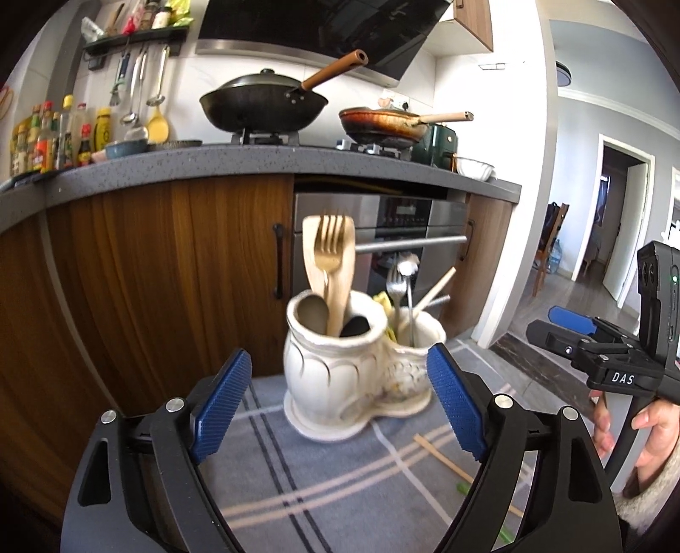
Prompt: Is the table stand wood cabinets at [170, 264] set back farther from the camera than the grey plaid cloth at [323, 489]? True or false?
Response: true

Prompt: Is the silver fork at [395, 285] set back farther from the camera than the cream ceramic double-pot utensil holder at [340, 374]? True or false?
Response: true

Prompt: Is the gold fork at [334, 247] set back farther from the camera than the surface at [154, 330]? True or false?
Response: false

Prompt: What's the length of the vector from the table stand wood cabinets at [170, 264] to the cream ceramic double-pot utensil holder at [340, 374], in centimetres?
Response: 35.0 cm

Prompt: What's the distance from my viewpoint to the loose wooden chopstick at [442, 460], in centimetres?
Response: 23.1 cm

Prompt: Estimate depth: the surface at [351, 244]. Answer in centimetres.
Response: 24.6 cm

